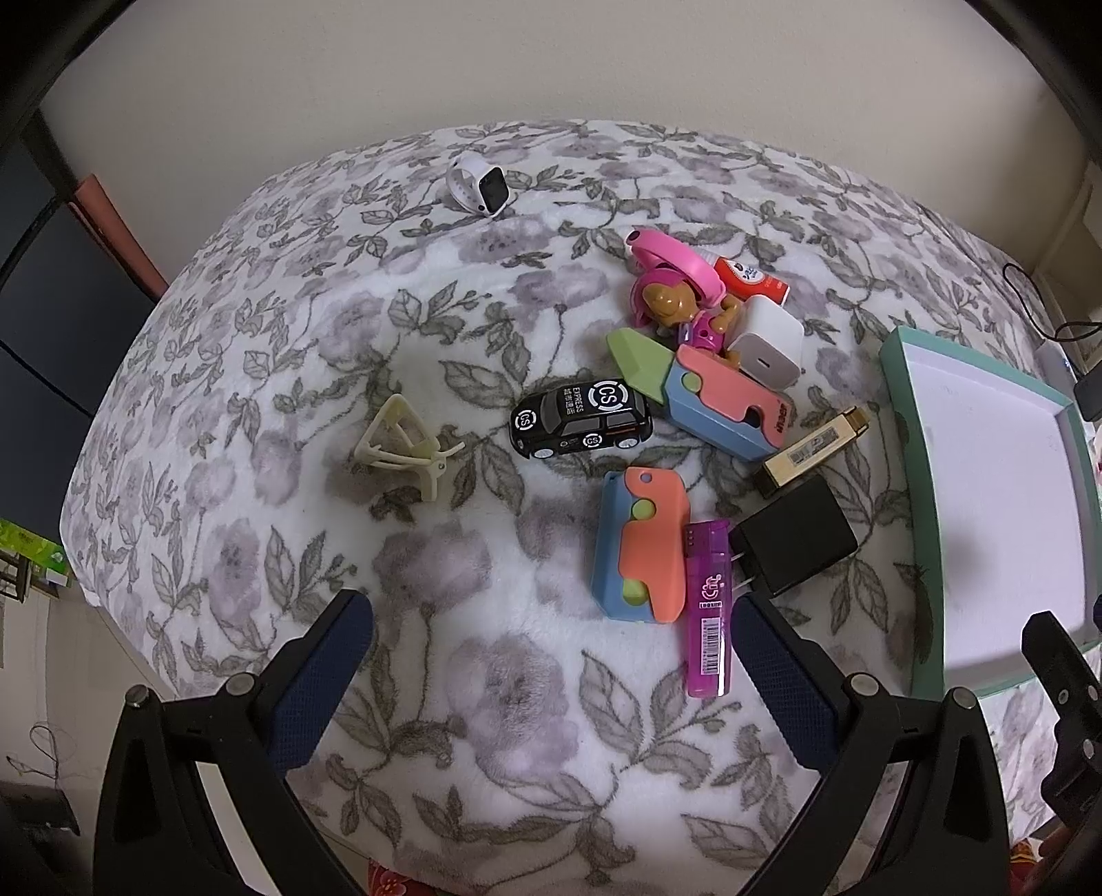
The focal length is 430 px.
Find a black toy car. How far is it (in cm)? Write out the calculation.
Position in the image: (572, 418)
Opposite edges: (510, 427), (647, 409)
Apparent size = √((647 - 510)² + (427 - 409)²) = 138 px
Real size ≈ 7.0 cm
Depth = focal length · real size / apparent size = 430 · 7.0 / 138 = 21.8 cm
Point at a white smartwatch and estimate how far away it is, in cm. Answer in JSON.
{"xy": [480, 188], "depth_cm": 28.0}
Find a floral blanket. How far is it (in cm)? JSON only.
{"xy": [514, 741], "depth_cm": 16.9}
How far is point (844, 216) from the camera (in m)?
0.282
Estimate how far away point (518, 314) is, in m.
0.265
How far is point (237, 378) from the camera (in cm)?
28.7
